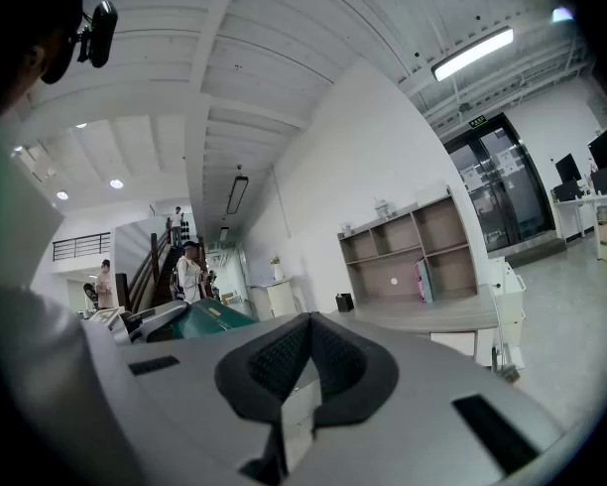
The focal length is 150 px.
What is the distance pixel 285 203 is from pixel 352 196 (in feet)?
3.98

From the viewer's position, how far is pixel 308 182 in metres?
1.68

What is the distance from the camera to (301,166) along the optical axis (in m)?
1.76

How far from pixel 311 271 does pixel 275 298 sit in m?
0.56

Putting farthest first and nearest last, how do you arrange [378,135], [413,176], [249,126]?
[249,126]
[378,135]
[413,176]

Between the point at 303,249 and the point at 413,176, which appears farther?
the point at 303,249

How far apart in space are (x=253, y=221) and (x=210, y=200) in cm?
108.9

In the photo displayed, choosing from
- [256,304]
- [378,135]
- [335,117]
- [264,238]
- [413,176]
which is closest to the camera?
[413,176]

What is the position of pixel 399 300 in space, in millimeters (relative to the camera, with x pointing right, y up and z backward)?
(650, -395, -881)

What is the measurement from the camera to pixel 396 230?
0.94 metres

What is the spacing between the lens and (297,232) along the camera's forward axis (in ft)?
6.57

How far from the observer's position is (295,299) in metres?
2.26

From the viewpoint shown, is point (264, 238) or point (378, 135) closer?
point (378, 135)

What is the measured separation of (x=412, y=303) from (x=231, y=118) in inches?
96.97

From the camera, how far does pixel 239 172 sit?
235.8cm

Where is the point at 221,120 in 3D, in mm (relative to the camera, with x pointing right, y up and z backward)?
(-983, 1438, -1348)

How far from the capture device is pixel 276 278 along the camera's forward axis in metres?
1.82

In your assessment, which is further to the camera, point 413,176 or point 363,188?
point 363,188

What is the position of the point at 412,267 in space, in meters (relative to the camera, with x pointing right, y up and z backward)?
(0.735, -0.169, -0.873)

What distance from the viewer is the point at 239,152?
1.93 m

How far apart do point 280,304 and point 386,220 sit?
4.931ft

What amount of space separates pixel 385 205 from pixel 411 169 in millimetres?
309

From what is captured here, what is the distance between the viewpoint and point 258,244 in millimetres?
3446
